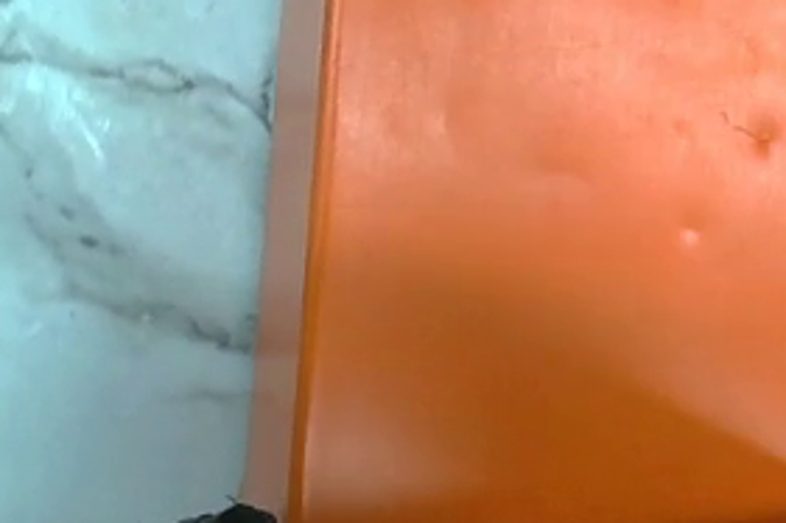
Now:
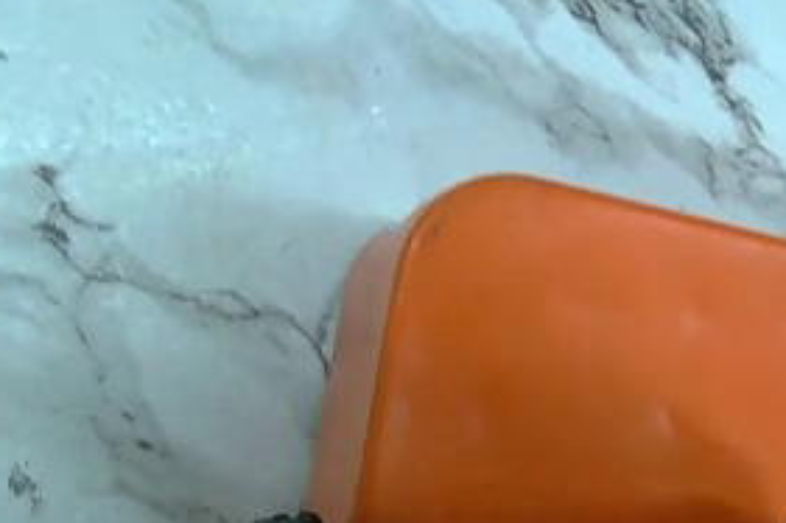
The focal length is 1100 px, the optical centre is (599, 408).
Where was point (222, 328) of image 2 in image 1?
[154, 104]
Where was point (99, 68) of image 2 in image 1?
out of view
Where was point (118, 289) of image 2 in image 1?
[31, 70]
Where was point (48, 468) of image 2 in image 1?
out of view
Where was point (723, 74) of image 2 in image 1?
out of view
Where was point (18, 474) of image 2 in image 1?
out of view
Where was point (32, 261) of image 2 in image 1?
out of view
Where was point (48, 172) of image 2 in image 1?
out of view
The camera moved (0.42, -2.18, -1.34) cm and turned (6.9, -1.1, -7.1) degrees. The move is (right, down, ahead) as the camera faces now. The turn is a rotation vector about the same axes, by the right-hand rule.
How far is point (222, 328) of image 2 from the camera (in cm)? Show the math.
In image 1: (154, 104)
Lens distortion: small
Without the rotation = (154, 104) rotated by (-6.9, 1.1, 7.1) degrees = (222, 195)
Disparity in y = 195 - 328 = -133 px
Pixels from centre = 195 - 408 = -213 px
Depth = (focal length * move down - pixels from centre * move ahead) / disparity = (1100 * (-2.18) - (-213) * (-1.34)) / (-133) = (-2398 - 285.42) / (-133) = -2683.42 / (-133) = 20.2 cm
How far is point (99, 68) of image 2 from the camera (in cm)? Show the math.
In image 1: out of view, so can't triangulate
Depth by eye ~ 18.9 cm
